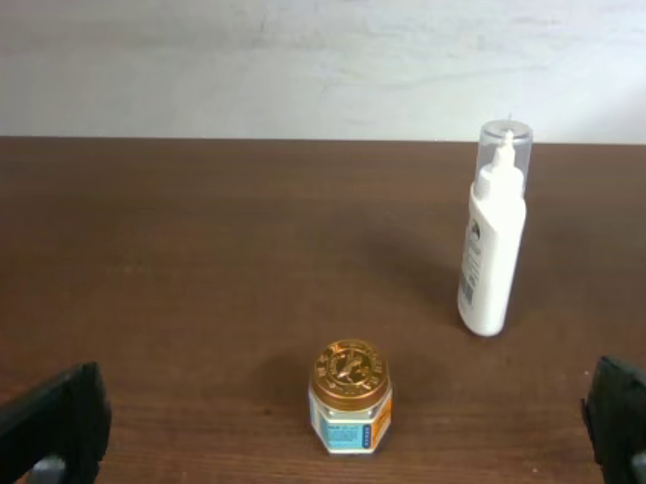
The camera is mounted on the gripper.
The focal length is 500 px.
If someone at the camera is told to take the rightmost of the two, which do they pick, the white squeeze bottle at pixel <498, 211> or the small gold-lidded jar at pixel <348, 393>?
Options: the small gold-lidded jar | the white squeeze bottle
the white squeeze bottle
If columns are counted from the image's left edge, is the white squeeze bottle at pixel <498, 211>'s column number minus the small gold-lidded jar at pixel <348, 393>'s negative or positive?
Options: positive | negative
positive
